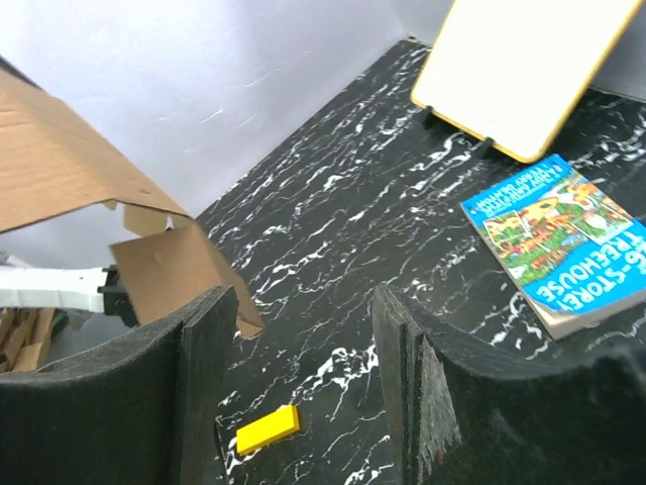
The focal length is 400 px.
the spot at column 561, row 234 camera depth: 42.0 cm
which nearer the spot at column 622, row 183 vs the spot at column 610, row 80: the spot at column 622, row 183
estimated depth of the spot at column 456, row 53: 62.4 cm
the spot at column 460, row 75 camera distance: 61.1 cm
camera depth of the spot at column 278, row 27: 83.5 cm
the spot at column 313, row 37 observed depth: 87.3 cm
